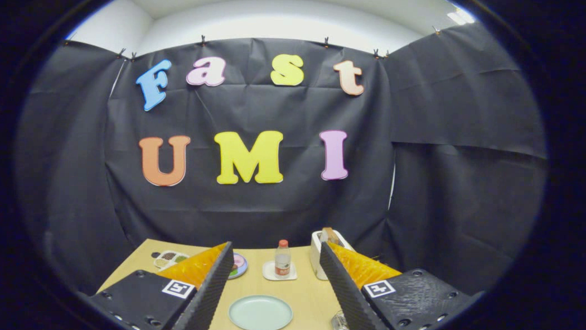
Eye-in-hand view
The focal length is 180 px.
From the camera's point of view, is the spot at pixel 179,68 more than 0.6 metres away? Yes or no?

yes

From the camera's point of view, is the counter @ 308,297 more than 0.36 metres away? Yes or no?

yes

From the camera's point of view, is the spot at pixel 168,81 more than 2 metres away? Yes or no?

no

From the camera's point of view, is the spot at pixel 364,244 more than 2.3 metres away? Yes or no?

no

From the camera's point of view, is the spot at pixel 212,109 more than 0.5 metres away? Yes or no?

yes

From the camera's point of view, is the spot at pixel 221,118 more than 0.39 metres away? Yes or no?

yes

